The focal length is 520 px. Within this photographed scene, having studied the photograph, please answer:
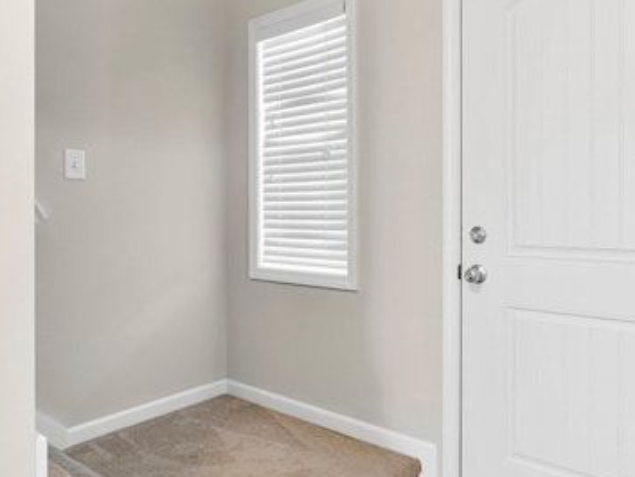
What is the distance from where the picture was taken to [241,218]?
2636mm

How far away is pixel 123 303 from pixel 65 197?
505 millimetres

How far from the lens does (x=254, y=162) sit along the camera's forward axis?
2.54 m

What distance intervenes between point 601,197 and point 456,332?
0.67 metres

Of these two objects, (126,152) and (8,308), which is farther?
(126,152)

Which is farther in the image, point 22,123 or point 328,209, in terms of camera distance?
point 328,209

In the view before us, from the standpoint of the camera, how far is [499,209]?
1649 mm

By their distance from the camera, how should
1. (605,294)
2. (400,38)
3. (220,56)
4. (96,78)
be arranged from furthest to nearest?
1. (220,56)
2. (96,78)
3. (400,38)
4. (605,294)

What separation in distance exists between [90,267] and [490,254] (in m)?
1.60

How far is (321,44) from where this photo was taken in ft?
7.25

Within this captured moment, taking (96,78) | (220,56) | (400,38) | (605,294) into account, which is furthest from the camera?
(220,56)

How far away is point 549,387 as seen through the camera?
1573 millimetres

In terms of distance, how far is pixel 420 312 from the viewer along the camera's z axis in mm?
1906

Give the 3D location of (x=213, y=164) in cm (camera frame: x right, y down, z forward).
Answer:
(-50, -37, 266)

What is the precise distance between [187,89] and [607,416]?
7.14 feet

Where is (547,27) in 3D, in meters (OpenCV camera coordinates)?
(0.71, -0.65, 1.49)

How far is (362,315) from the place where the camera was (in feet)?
6.94

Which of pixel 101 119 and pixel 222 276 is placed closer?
pixel 101 119

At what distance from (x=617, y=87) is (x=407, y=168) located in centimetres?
76

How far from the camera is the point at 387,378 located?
204 cm

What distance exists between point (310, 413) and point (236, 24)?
6.13ft

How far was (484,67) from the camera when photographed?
1647 mm

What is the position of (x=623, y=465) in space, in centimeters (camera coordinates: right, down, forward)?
(88, 65, 143)
